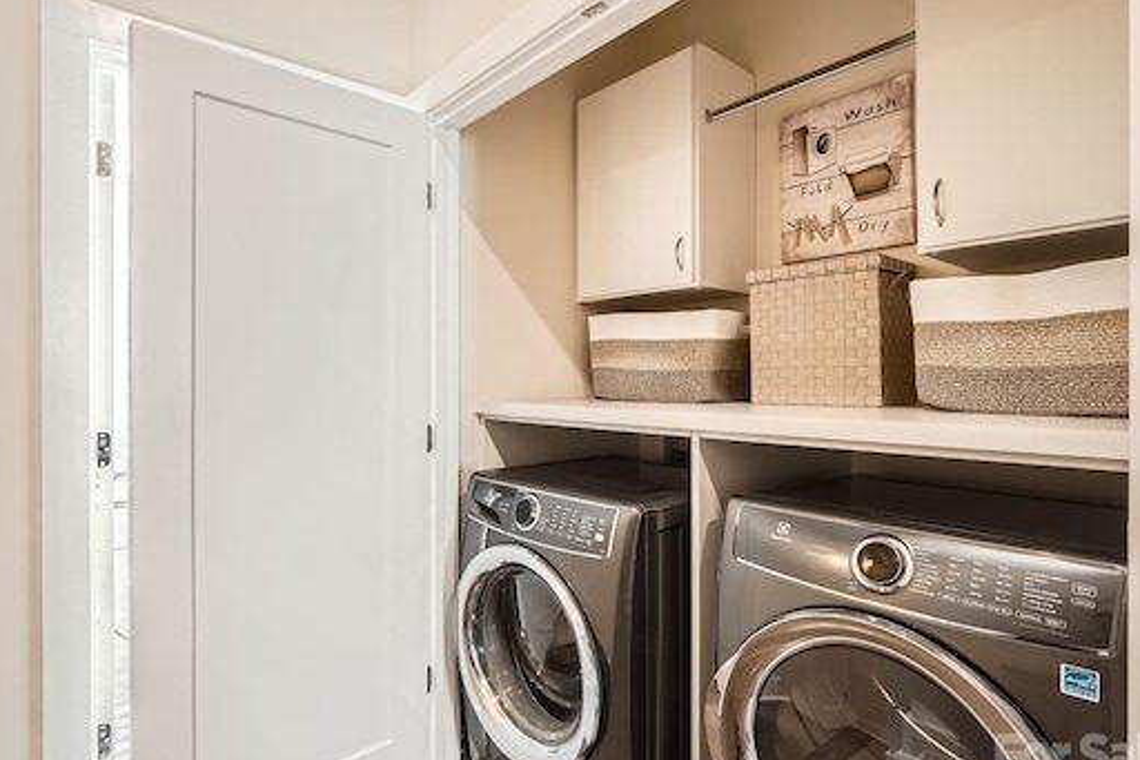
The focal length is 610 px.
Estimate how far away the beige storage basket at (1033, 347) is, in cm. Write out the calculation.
Endpoints: (914, 338), (1129, 338)
Real size ≈ 37.5 cm
Size in the image = 1129 − 914 = 215 px
Depth = focal length × real size / size in the image = 610 × 37.5 / 215 = 106.4 cm
